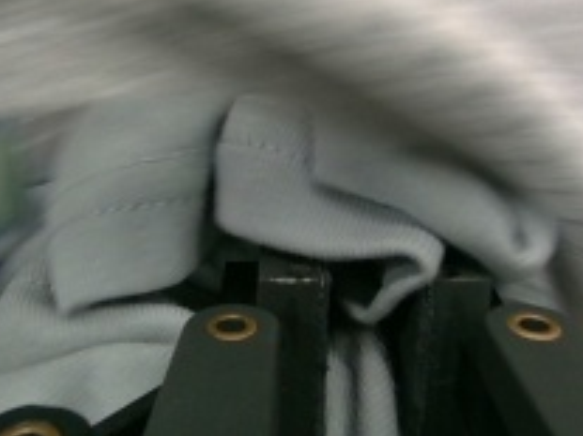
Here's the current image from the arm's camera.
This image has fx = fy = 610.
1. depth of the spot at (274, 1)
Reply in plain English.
Estimated at 78 millimetres.
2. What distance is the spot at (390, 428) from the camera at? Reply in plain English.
Close to 81 millimetres.
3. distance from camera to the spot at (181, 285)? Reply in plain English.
About 94 millimetres from the camera.
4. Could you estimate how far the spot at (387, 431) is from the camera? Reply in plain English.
Depth: 80 millimetres.
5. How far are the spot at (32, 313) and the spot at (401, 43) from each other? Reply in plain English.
I'd say 67 millimetres.
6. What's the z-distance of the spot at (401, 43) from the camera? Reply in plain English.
Estimated at 78 millimetres.
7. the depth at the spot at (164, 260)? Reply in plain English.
It's roughly 92 millimetres from the lens.
